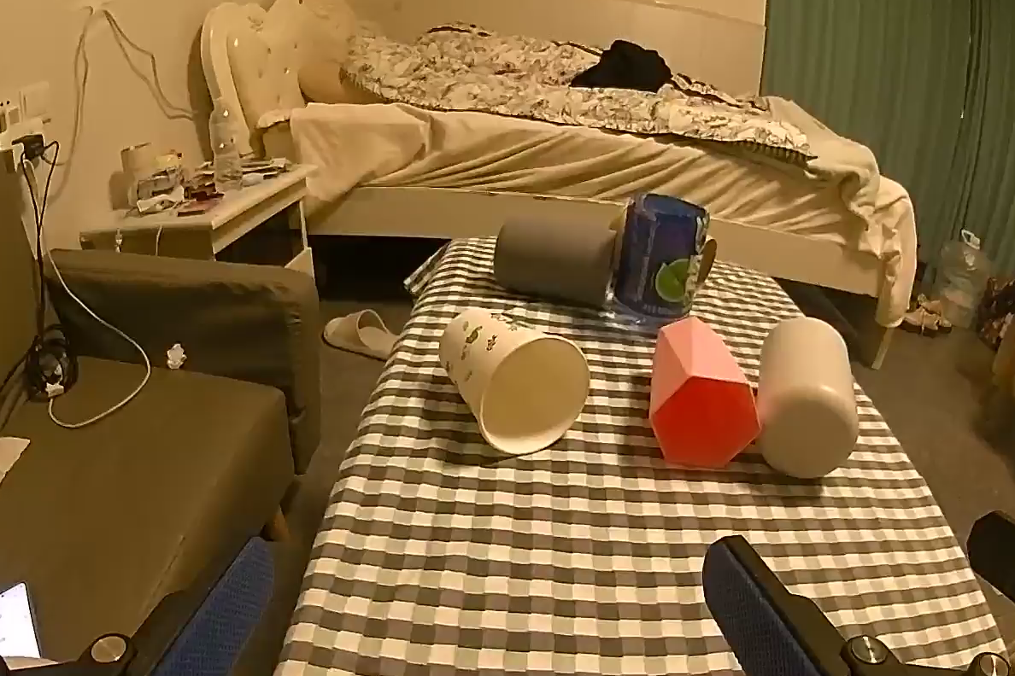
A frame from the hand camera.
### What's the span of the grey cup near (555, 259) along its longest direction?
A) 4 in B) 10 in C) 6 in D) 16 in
A

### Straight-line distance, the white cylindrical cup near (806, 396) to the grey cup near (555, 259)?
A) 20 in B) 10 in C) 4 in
B

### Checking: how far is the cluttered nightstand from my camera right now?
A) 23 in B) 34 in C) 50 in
B

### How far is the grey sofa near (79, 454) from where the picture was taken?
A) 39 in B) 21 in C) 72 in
B

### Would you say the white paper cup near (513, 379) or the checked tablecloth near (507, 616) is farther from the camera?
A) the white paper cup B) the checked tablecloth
A

